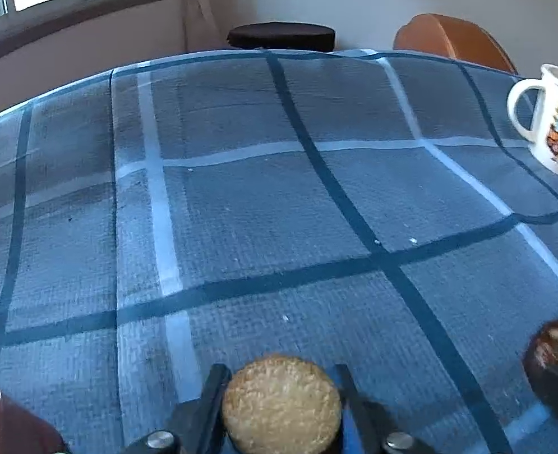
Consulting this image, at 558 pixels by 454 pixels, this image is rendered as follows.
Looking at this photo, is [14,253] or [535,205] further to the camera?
[535,205]

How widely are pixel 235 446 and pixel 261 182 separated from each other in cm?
15.3

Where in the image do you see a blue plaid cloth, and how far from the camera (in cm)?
[249,212], 18.7 cm

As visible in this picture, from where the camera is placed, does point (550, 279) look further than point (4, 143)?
No

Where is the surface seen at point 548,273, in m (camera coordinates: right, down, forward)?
(0.159, 0.019, 0.157)

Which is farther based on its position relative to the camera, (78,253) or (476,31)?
(476,31)

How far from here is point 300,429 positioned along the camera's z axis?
0.262 ft

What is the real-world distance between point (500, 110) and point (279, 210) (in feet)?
0.952

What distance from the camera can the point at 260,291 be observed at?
0.149 meters

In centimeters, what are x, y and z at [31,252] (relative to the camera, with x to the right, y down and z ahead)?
(-15.0, 0.9, 17.0)

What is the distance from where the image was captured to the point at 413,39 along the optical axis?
4.526ft

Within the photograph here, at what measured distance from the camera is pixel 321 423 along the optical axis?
81 mm

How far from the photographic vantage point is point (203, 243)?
168 millimetres

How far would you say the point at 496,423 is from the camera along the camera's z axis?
0.101 metres

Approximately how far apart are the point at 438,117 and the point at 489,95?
0.097 metres

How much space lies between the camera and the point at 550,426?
95 mm

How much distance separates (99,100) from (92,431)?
0.230 meters

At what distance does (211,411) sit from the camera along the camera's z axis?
83 mm
